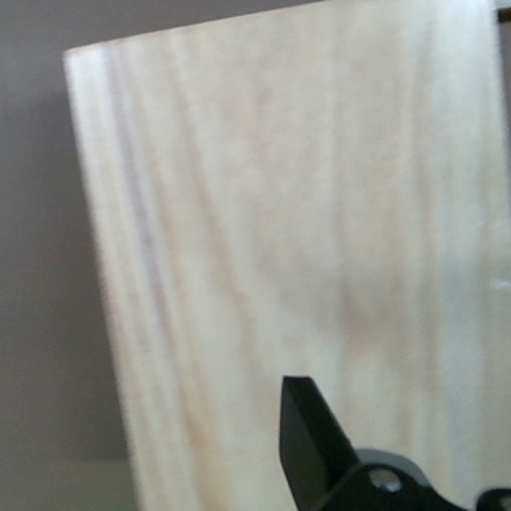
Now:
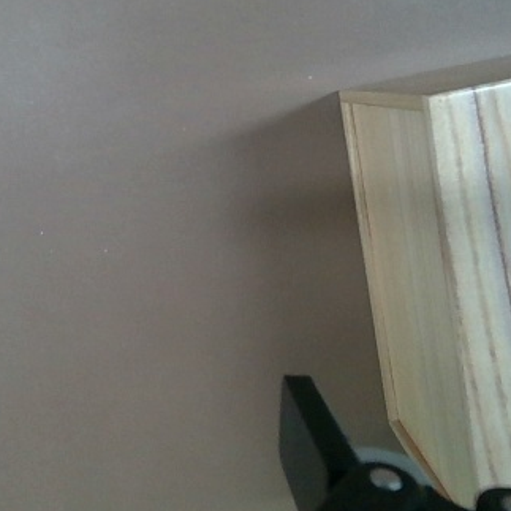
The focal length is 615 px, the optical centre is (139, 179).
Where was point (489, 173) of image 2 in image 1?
[124, 123]
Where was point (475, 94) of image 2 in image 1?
[107, 47]
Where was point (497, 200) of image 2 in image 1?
[130, 149]
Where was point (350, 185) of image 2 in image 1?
hidden
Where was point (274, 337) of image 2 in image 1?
[74, 301]
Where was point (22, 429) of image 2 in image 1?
out of view
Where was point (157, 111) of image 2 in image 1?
out of view
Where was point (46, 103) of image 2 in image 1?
out of view
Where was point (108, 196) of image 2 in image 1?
out of view
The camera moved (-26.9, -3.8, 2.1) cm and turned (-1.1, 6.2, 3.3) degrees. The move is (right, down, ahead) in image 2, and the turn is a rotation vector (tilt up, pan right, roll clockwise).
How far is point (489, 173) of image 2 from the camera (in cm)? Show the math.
Match in image 1: (124, 123)
Lens distortion: small
With the camera's turn undone = (124, 123) rotated by (1.1, -6.2, -3.3) degrees = (53, 113)
Parallax in x = 53 - 489 = -436 px
Pixels from centre = 53 - 139 = -86 px
Depth = (focal length * move right - pixels from centre * move ahead) / parallax = (615 * (-26.9) - (-86) * 2.1) / (-436) = (-16543.5 - (-180.6)) / (-436) = -16362.9 / (-436) = 37.5 cm
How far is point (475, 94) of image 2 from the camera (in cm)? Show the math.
Match in image 1: (107, 47)
Lens distortion: small
With the camera's turn undone = (107, 47) rotated by (1.1, -6.2, -3.3) degrees = (31, 37)
Parallax in x = 31 - 475 = -444 px
Pixels from centre = 31 - 139 = -108 px
Depth = (focal length * move right - pixels from centre * move ahead) / parallax = (615 * (-26.9) - (-108) * 2.1) / (-444) = (-16543.5 - (-226.8)) / (-444) = -16316.7 / (-444) = 36.7 cm
